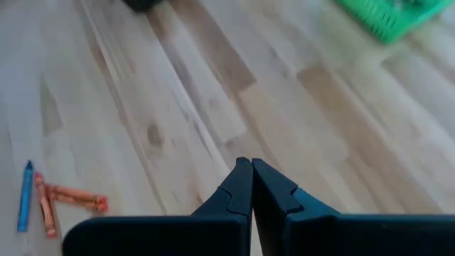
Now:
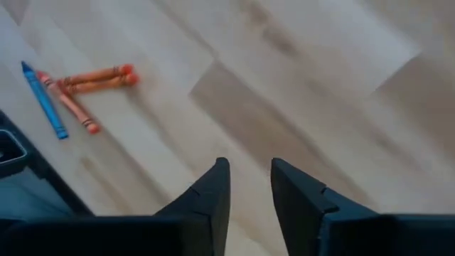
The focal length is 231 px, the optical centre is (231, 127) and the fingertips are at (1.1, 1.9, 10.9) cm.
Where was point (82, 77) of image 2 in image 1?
[67, 192]
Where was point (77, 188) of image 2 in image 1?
out of view
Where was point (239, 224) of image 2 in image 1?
out of view
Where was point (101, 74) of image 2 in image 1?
[82, 195]
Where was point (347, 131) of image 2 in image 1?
out of view
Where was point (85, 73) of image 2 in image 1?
[71, 189]
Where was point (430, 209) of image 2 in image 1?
out of view
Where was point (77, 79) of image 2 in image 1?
[62, 191]
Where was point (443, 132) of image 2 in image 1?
out of view
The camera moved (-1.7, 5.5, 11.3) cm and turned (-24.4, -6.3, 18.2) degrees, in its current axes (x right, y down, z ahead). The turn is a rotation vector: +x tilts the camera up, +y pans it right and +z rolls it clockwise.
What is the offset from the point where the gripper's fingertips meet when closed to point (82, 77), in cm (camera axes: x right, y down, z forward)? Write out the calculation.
Match in image 1: (67, 192)
Lens distortion: small
Without the rotation = (67, 192) rotated by (24.4, 6.3, -18.2) degrees = (121, 131)
Disparity in y = 131 - 77 = 54 px
Pixels from centre = 131 - 127 = 4 px
Depth = (focal length · move down - pixels from centre · move ahead) / disparity = (231 · 5.5 - 4 · 11.3) / 54 = (1270.5 - 45.2) / 54 = 1225.3 / 54 = 22.7 cm
Right of the camera ≈ -14.9 cm
Down from the camera ≈ -5.0 cm
Offset = (right, down, depth) - fingertips = (-14.9, -5.0, 22.7) - (1.1, 1.9, 10.9) = (-16.0, -6.9, 11.8) cm
Would closing now pinch that exact spot? no
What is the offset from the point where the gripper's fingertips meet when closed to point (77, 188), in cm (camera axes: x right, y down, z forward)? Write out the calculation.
Match in image 1: out of view, so can't triangulate
Depth ≈ 25.9 cm
Right of the camera ≈ -17.6 cm
Down from the camera ≈ 6.9 cm
Offset = (right, down, depth) - fingertips = (-17.6, 6.9, 25.9) - (1.1, 1.9, 10.9) = (-18.7, 5.0, 15.0) cm
Would closing now pinch that exact spot? no
